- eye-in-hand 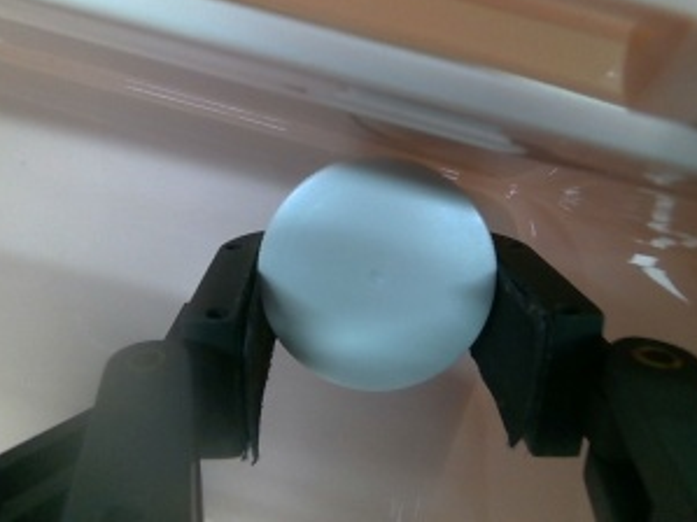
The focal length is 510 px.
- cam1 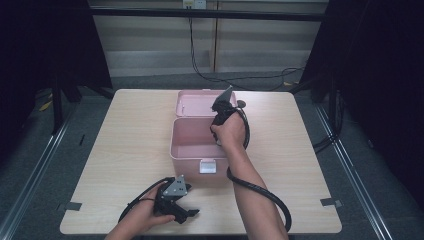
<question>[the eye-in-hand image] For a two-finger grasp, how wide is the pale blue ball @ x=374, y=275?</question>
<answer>1.6 inches</answer>
